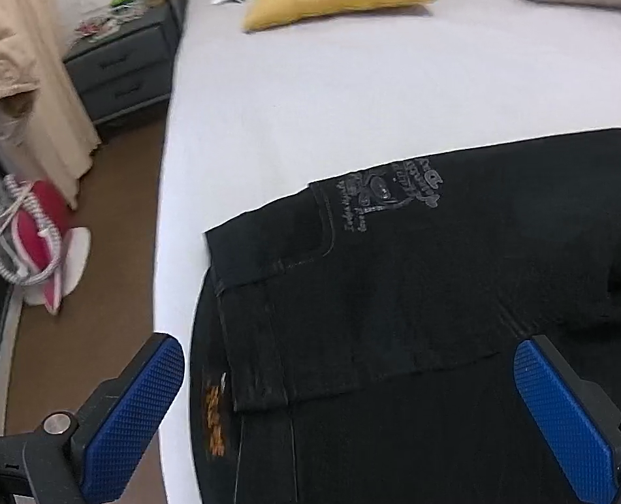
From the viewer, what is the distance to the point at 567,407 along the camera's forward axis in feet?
0.251

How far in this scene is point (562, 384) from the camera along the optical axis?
82mm

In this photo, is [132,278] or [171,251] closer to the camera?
[171,251]

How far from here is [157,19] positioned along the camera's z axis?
1695 mm

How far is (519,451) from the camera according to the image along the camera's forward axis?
0.748 feet

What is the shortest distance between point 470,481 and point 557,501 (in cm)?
6.6

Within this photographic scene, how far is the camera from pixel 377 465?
0.243m

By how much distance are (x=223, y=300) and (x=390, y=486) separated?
0.663ft

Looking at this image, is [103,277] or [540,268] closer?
[540,268]

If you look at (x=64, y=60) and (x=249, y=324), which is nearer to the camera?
(x=249, y=324)

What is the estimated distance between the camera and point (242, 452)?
0.261 m

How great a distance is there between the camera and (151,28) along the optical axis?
1691 millimetres

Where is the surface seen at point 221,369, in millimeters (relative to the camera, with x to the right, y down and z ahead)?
(-70, 92, 304)

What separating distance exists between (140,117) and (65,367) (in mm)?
1520

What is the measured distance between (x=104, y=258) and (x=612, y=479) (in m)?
1.789

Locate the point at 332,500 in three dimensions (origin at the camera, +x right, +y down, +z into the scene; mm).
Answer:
(10, 163, 231)

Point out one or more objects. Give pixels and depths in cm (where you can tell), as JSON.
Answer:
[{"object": "nightstand", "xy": [126, 63], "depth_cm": 179.6}, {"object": "red bag", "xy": [40, 246], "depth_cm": 130.8}, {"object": "white bed", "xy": [360, 89]}]

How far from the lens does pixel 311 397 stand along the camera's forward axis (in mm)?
283
